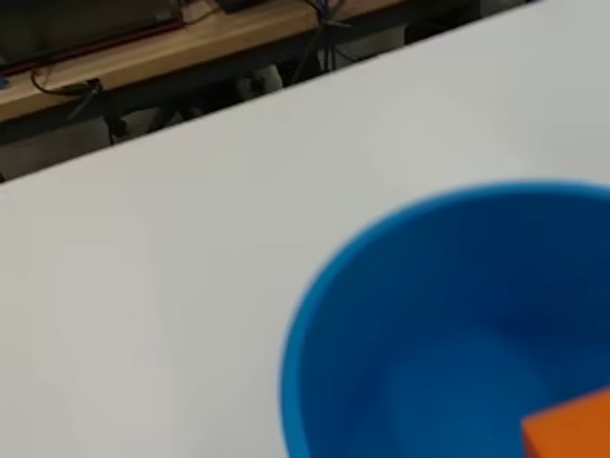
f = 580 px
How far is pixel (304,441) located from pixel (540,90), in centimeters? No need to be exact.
38
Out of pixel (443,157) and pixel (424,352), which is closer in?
pixel (424,352)
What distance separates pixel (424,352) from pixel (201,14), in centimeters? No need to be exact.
93
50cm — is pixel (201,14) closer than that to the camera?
no
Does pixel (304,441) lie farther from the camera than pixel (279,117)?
no
